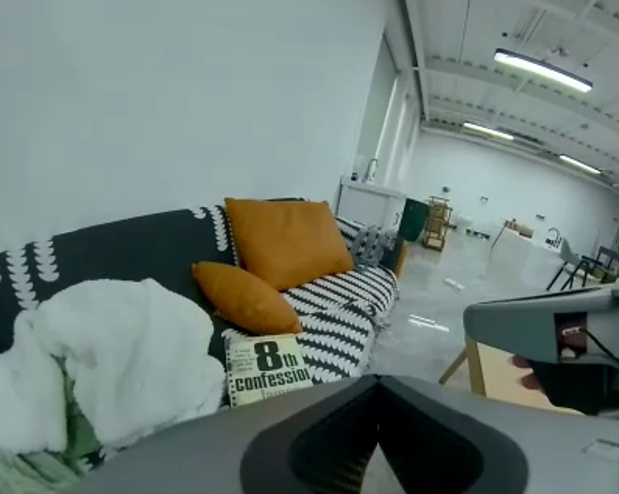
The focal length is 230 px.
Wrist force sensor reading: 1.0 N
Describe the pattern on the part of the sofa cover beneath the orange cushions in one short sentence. It has black and white stripes with jagged edges.
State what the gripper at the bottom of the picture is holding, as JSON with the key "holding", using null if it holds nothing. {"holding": null}
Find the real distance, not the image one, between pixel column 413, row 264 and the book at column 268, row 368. 2.33 m
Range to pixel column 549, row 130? 2.90 m
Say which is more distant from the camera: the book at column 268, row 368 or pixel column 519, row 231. pixel column 519, row 231
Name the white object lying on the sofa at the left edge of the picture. A fluffy white blanket or cloth
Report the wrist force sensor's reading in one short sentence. The wrist force sensor reads 1.0 N.
